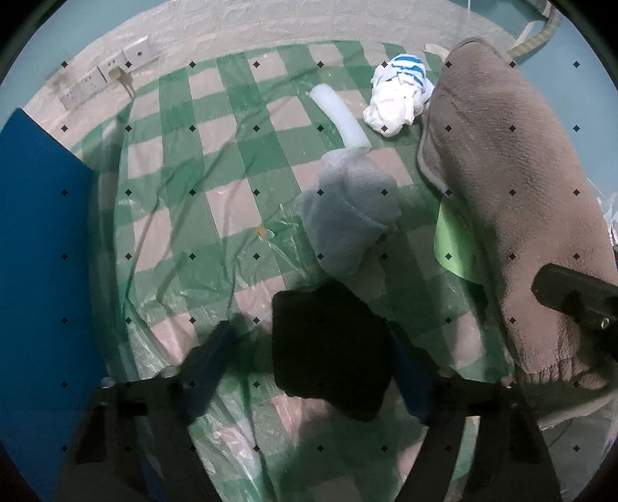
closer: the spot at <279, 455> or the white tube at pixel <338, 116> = spot at <279, 455>
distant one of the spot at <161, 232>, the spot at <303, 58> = spot at <303, 58>
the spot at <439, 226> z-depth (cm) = 15.4
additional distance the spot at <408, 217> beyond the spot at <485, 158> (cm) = 7.3
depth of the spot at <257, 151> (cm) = 14.9
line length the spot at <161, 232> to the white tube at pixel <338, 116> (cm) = 14.6
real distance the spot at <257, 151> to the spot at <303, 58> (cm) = 11.9
